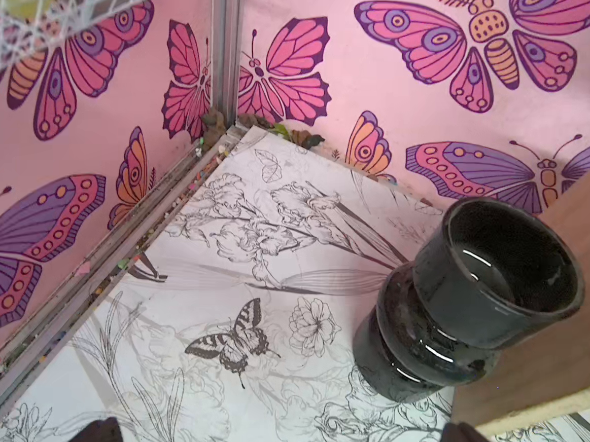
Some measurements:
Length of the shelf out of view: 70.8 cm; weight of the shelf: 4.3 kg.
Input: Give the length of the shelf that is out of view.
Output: 70.8 cm
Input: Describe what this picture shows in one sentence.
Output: A glossy dark vase stands beside a wooden piece on a surface printed with flowers and a butterfly, in a corner with pink walls covered in colourful butterflies.
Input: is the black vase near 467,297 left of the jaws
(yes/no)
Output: no
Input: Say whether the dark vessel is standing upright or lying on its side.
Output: Standing upright
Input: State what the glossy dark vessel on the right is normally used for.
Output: It looks like a vase, which is normally used for holding flowers.
